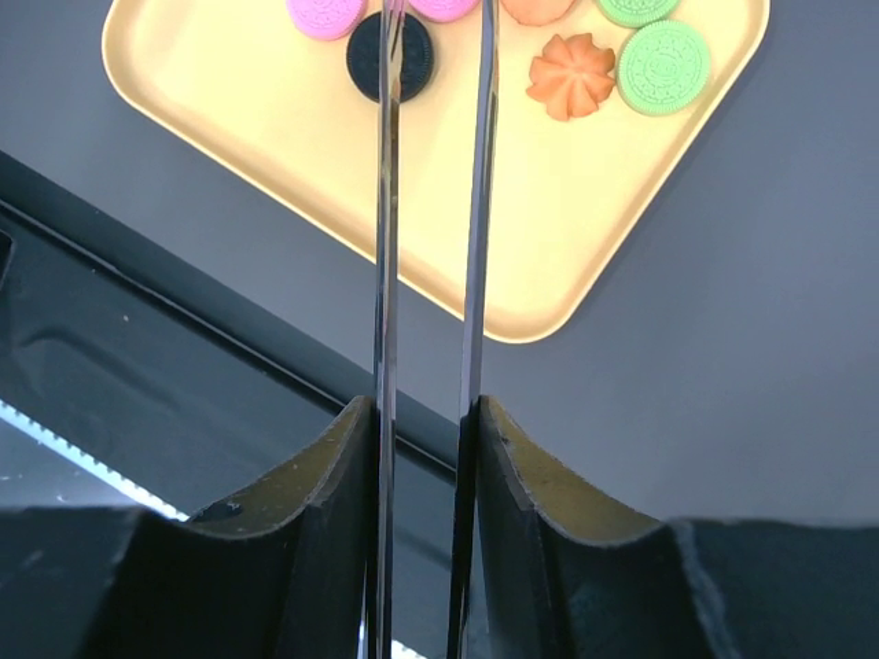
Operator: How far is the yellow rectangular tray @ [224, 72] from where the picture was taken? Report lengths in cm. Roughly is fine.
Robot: It's 31 centimetres away.
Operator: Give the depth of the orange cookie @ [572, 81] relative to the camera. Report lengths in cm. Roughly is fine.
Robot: I'd estimate 27 centimetres.
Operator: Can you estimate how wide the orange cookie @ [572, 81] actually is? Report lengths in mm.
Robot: About 40 millimetres across.
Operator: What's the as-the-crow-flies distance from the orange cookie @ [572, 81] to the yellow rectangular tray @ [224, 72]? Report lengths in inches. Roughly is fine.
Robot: About 8 inches apart.
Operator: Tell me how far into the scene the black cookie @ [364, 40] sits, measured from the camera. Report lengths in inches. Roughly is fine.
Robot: 11 inches from the camera.
